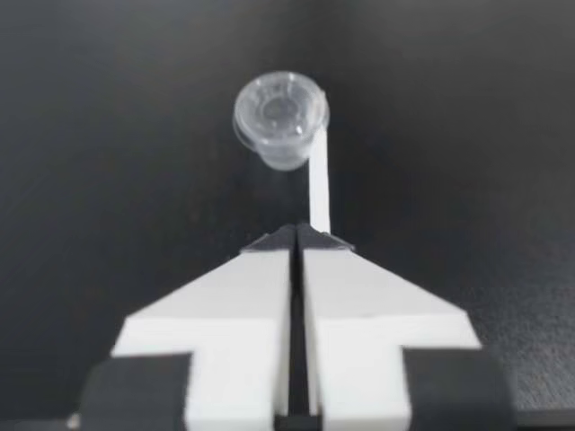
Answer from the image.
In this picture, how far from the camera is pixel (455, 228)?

roughly 0.27 m

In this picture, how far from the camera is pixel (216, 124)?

roughly 0.31 m

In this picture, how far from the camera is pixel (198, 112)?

roughly 0.31 m

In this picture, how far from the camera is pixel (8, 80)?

roughly 0.33 m

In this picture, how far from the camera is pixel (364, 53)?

roughly 0.33 m

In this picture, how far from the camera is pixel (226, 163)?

roughly 0.29 m

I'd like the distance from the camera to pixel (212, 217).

roughly 0.28 m

